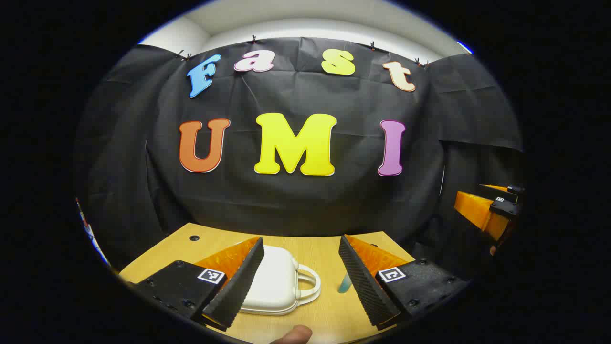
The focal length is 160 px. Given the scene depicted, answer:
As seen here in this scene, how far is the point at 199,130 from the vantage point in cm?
58.5

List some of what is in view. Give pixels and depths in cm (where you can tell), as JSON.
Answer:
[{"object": "light wooden table", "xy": [329, 248], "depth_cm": 58.2}, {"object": "small white plastic suitcase", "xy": [274, 282]}]

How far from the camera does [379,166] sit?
0.639 metres

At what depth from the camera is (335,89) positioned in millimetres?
606

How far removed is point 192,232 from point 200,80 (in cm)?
91.9

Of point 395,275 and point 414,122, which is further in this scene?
point 414,122

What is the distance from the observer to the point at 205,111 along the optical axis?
579 mm

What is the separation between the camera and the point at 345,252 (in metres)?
0.118

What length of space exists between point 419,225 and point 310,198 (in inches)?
27.09

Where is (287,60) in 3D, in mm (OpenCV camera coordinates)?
(-85, -671, 576)

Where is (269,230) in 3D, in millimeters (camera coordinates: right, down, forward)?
(-157, 289, 652)

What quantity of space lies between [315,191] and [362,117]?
0.436 meters

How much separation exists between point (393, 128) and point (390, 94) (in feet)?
0.775

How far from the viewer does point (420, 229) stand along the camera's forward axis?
0.665m

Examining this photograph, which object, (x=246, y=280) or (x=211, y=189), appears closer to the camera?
(x=246, y=280)

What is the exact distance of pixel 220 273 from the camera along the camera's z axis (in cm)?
6.2

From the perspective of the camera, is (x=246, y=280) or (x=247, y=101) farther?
(x=247, y=101)

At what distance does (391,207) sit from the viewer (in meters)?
0.663
